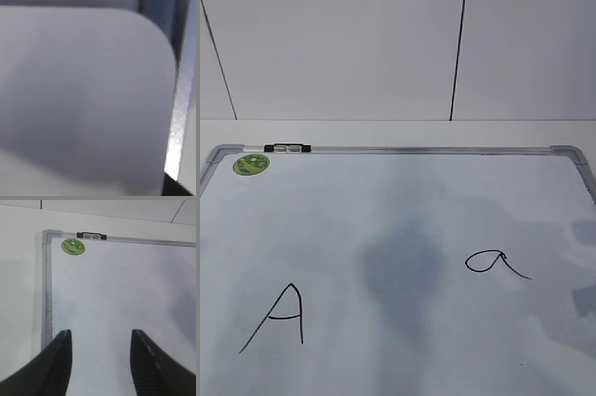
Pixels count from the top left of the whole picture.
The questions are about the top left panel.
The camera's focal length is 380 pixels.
depth of the eraser at x=49, y=156
I need it in centimetres. Leave out the unit. 9.3
Tell me the distance from the viewpoint to the point at x=22, y=10. I need it in centimetres. Leave out the unit. 8.6
Estimate the distance between the camera and the point at x=76, y=33. I need it in centimetres. Leave out the unit. 8.8
Report the depth value at the point at x=63, y=100. I need it in centimetres. Leave out the unit. 9.0
The point at x=72, y=173 — depth? I need it in centimetres. Leave out the unit. 9.5
Report the depth value at the point at x=88, y=163. I need it in centimetres. Leave out the unit. 9.4
How far apart, point to point, are the eraser at x=49, y=156 and the point at x=63, y=100? I need it in centimetres. Leave out the unit. 1.5
